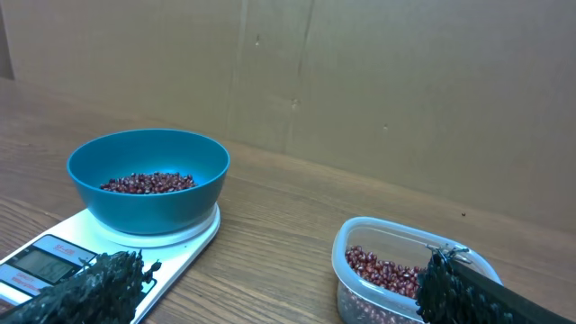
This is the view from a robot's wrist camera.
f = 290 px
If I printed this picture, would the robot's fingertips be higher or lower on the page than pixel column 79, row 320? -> higher
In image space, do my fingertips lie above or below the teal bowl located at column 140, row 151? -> below
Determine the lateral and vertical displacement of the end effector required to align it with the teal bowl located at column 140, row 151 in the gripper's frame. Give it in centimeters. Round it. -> 20 centimeters left, 8 centimeters down
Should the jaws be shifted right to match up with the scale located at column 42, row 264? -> nope
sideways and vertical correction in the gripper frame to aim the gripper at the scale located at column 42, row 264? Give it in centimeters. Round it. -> 23 centimeters left, 14 centimeters down
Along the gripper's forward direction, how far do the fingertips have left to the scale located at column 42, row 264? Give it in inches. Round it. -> 5 inches
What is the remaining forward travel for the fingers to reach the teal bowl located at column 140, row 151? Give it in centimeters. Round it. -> 29 centimeters
